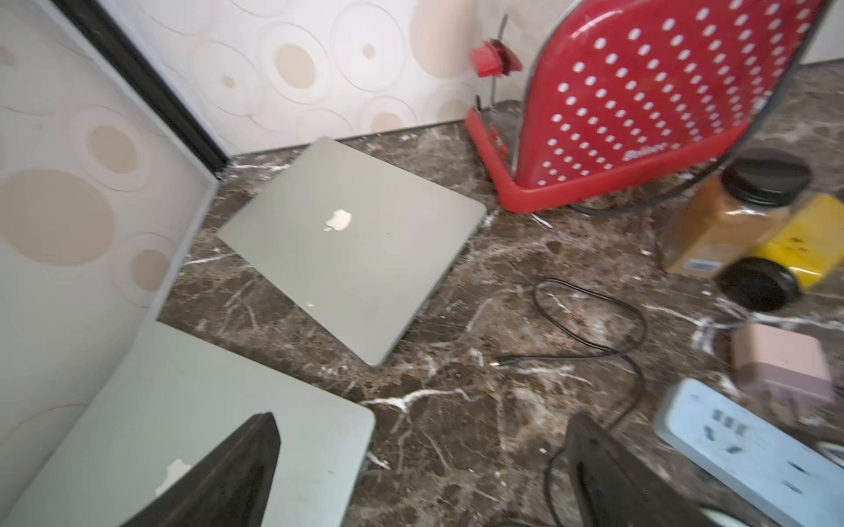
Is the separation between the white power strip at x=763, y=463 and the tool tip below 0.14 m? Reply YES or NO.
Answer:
NO
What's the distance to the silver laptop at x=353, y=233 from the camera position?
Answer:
0.362 m
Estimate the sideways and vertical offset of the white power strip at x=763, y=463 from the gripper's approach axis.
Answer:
right 0.219 m and down 0.102 m
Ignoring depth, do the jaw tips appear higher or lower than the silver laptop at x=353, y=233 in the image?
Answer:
lower
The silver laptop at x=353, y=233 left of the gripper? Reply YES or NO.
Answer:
YES
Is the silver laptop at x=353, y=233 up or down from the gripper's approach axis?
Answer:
down
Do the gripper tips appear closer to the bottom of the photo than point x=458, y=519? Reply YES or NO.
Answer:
NO
